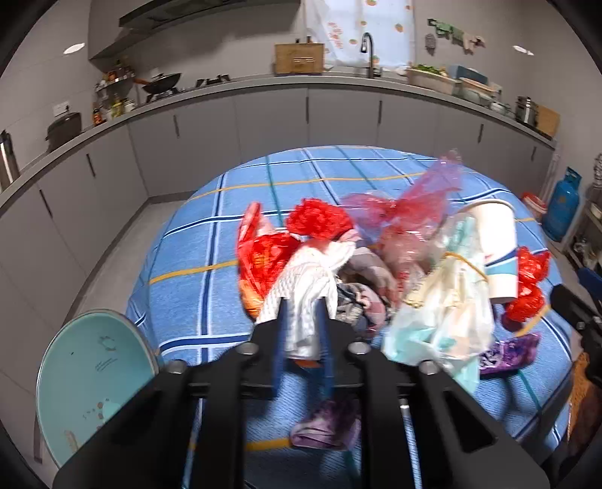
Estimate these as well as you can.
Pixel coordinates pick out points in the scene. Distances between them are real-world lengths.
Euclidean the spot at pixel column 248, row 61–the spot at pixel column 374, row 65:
969 mm.
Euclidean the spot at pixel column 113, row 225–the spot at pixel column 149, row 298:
1419 mm.
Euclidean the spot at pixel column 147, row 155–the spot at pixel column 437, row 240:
1766 mm.
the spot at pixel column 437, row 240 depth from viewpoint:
140 mm.
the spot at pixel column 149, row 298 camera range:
190 mm.
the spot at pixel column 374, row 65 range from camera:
1322 mm.
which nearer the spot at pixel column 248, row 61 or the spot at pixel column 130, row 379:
The spot at pixel column 130, row 379.
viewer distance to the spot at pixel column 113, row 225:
1122 mm.
